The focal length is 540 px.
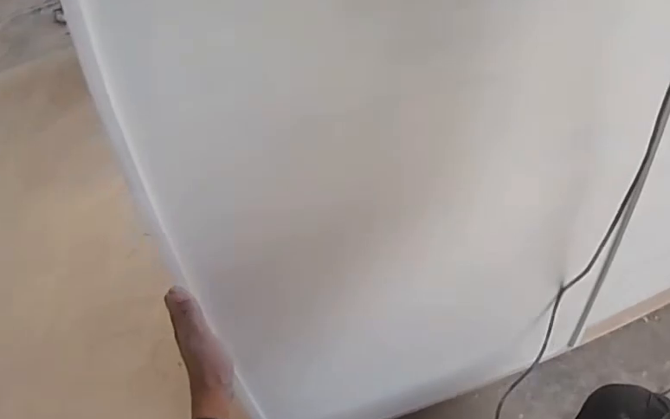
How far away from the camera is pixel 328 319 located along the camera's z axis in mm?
645

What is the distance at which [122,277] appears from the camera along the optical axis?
1.095m

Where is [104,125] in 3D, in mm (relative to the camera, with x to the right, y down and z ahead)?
(-174, -60, 372)

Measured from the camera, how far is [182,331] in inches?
21.02

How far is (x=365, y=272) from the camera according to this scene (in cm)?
61.7

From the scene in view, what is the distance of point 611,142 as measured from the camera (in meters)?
0.560

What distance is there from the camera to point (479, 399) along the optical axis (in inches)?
36.47

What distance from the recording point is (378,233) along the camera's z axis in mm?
585

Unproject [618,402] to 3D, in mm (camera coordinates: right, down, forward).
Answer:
(371, 267, 614)

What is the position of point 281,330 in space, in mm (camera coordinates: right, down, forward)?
(-66, 142, 625)

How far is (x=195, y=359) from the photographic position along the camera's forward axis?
51.0 cm

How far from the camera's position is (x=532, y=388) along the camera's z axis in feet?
2.972
